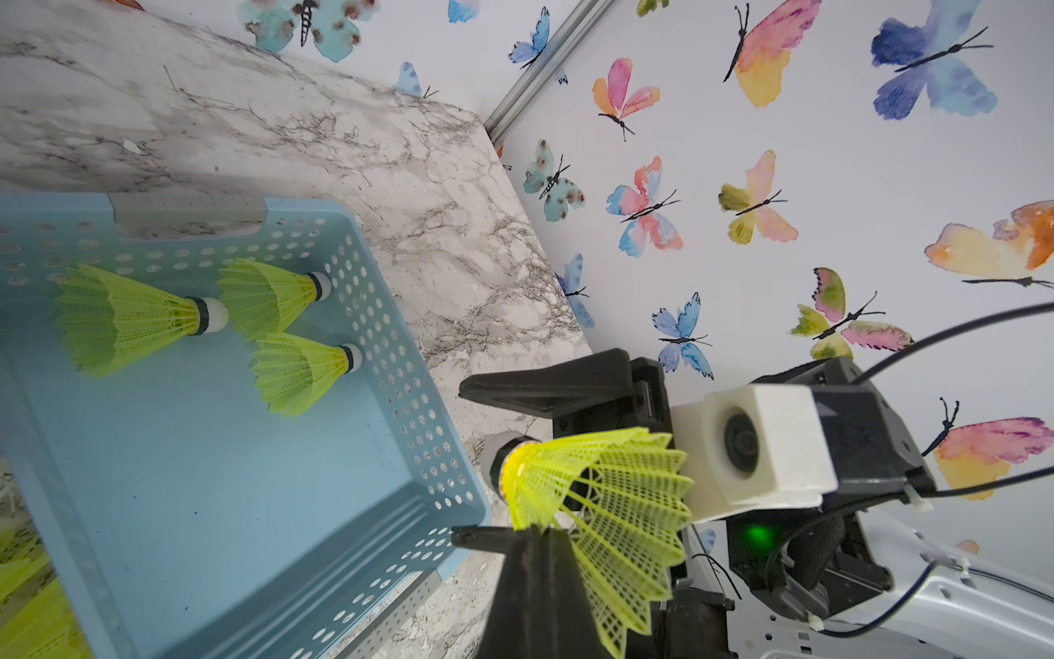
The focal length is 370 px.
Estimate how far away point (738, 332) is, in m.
0.60
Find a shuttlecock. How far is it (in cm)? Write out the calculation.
Pixel: (265, 296)
Edge pixels: (266, 333), (278, 267)
Size in pixels = sqrt((278 - 266)^2 + (333 - 267)^2) = 67 px
Actual size: about 5.2 cm
Distance from the camera = focal length * actual size / size in pixels = 370 * 5.2 / 67 = 28.7 cm
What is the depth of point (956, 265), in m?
0.45
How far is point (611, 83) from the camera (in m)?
0.63
